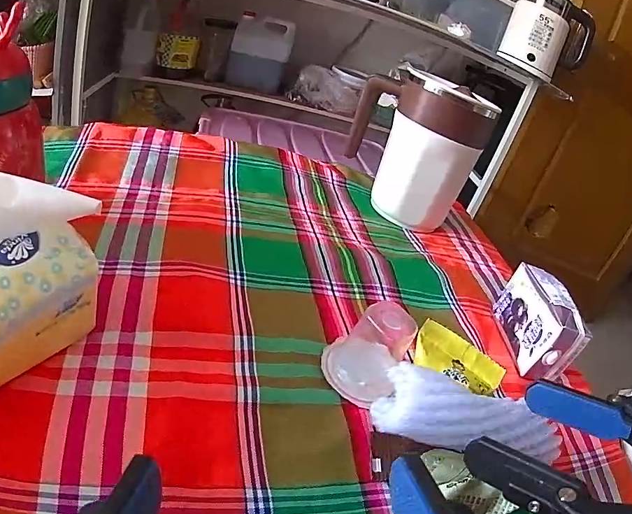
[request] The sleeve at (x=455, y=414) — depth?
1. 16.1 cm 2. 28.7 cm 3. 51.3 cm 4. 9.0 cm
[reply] 1
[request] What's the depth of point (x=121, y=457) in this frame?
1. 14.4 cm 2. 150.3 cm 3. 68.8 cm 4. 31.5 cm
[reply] 1
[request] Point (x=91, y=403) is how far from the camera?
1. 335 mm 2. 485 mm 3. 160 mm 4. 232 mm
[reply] 3
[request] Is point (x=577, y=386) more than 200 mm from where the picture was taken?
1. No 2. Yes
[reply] 2
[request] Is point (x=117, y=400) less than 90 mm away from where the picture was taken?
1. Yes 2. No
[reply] 2
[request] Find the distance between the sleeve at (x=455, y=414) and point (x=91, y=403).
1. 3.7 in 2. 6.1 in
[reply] 2
